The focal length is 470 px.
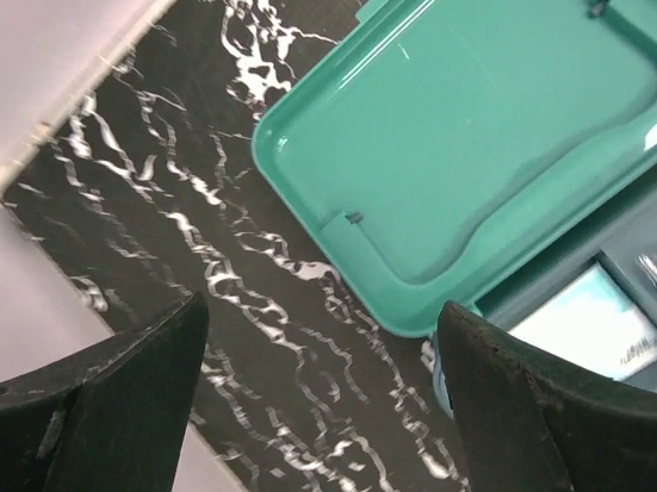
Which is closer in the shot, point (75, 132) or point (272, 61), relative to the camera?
point (272, 61)

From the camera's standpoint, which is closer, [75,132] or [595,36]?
[595,36]

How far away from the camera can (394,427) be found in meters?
0.38

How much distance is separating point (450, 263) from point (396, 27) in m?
0.14

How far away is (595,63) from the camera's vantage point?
246mm

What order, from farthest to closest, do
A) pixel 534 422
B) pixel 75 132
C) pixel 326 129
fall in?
pixel 75 132, pixel 326 129, pixel 534 422

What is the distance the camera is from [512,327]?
24.8cm

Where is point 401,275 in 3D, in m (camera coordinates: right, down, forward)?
(0.042, 0.017, 0.268)

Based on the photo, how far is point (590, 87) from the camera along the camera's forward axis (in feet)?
0.81

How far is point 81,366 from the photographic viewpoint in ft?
0.29

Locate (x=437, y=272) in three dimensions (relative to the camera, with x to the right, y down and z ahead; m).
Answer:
(0.061, 0.015, 0.263)

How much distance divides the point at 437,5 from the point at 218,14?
0.18m

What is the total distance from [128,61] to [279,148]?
0.596 feet

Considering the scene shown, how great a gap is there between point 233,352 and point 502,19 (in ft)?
1.01

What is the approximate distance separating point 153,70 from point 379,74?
0.20 metres

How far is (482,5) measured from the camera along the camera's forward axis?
10.32 inches

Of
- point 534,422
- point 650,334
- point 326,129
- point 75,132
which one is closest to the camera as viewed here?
point 534,422

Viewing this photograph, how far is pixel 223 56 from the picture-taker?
1.192ft

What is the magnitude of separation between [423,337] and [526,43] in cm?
21.6

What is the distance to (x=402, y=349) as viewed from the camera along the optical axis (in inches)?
14.54

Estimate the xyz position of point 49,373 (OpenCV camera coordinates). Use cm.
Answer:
(-5.3, 2.4, 8.7)

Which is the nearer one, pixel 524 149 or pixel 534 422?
pixel 534 422

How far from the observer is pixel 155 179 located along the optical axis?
1.261ft
